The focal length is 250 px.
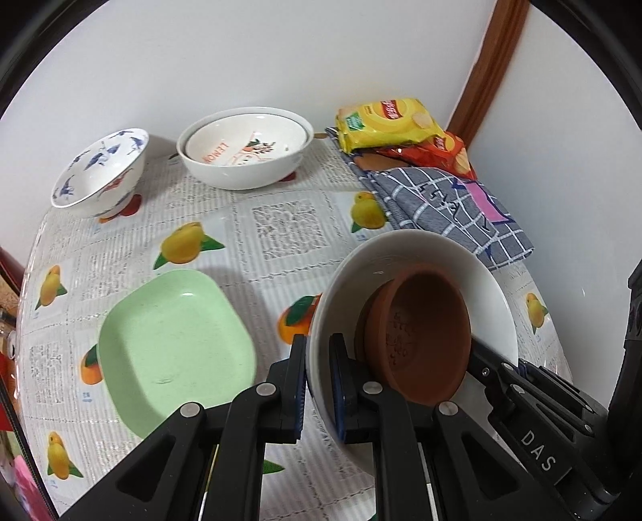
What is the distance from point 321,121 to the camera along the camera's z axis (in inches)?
16.41

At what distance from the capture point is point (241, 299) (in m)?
0.244

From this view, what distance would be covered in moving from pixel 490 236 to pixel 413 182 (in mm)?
153

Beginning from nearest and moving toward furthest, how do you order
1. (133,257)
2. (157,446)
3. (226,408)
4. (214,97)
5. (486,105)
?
(157,446), (226,408), (133,257), (214,97), (486,105)

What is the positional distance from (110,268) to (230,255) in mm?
167

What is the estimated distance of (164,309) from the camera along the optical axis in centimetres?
20.9

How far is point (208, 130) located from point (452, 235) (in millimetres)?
386

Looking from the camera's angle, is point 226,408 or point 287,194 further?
point 287,194

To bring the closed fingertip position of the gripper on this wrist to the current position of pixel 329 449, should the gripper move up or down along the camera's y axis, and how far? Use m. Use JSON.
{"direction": "down", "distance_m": 0.120}

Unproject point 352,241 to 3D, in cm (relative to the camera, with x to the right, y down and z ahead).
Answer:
(4.4, -4.7, 30.2)

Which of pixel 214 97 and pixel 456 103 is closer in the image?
pixel 214 97

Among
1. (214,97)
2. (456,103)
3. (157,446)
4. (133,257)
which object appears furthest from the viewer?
(456,103)

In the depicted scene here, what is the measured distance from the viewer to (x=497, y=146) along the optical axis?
0.419 m

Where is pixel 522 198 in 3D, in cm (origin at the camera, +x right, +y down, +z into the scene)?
(48.4, -19.1, 40.7)

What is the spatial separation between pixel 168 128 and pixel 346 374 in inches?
18.06

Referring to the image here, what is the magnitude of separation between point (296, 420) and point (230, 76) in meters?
0.450

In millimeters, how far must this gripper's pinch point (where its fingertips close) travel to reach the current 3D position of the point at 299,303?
123

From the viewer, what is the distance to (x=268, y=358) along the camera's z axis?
0.722 ft

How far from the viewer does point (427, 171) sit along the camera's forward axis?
0.338m

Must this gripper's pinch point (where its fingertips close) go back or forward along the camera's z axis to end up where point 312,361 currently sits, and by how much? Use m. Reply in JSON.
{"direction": "back", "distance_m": 0.042}

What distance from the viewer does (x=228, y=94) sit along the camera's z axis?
1.013ft

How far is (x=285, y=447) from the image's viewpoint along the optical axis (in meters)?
0.181

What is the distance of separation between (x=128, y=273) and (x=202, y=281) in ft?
0.404

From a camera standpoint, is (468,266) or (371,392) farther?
(468,266)

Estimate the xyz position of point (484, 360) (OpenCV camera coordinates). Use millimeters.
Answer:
(91, 44, 107)

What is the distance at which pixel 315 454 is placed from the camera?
181 mm

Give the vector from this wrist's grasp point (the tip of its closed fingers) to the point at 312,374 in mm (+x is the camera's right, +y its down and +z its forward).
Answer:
(-1, 0, -44)
